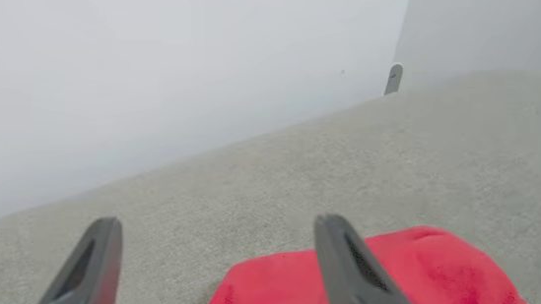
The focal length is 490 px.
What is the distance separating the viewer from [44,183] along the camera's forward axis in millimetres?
525

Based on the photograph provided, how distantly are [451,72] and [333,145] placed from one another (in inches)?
25.89

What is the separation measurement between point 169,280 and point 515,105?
0.440 m

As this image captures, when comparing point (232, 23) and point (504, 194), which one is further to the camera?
point (232, 23)

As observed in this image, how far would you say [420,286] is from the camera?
269 mm

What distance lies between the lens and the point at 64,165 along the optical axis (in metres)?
0.530

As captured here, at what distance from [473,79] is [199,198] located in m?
0.391

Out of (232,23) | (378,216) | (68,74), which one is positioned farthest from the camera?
(232,23)

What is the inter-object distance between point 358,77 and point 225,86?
0.809 feet

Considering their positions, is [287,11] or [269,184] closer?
[269,184]

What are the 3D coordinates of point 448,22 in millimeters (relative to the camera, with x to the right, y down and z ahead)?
(326, -239, 917)

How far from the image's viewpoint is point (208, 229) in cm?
36.9

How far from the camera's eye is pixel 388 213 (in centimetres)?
39.4

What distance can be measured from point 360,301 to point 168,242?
298 millimetres

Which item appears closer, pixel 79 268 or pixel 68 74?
pixel 79 268

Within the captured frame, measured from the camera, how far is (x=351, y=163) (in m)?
0.448

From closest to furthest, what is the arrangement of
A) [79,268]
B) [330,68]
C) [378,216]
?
[79,268] → [378,216] → [330,68]

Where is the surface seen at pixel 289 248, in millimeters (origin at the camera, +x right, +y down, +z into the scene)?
(14, 71, 355)

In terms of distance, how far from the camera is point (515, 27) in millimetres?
1081

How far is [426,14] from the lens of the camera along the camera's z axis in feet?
2.825

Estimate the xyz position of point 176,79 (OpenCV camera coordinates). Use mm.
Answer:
(-110, -86, 562)

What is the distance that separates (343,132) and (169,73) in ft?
0.690

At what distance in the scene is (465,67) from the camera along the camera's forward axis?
1053 mm
